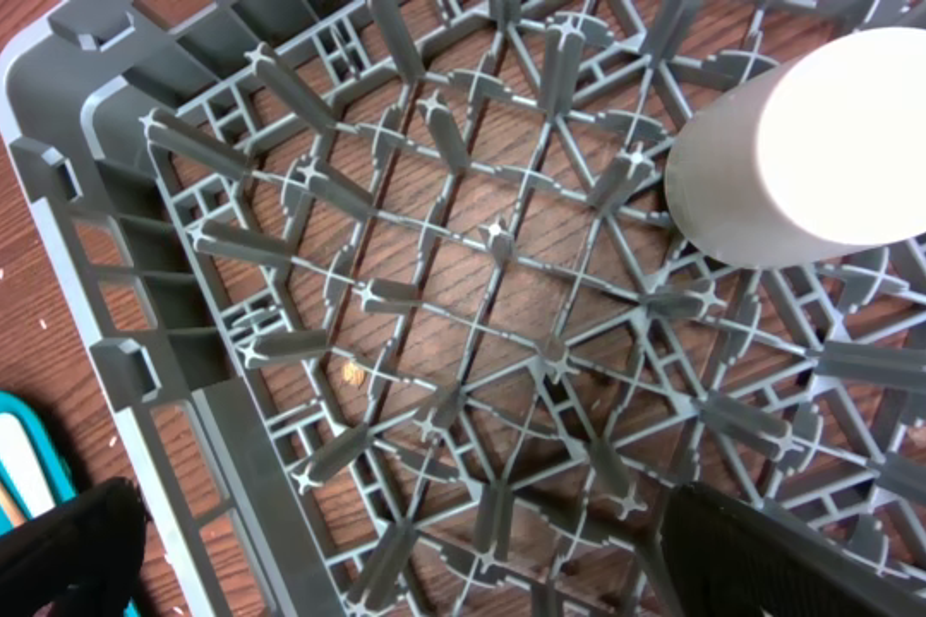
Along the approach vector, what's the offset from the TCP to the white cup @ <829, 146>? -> Approximately 0.090 meters.
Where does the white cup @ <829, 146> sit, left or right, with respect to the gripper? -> For the white cup @ <829, 146>, it's right.
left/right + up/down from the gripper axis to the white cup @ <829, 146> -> You'd move 0.121 meters to the right and 0.047 meters up.
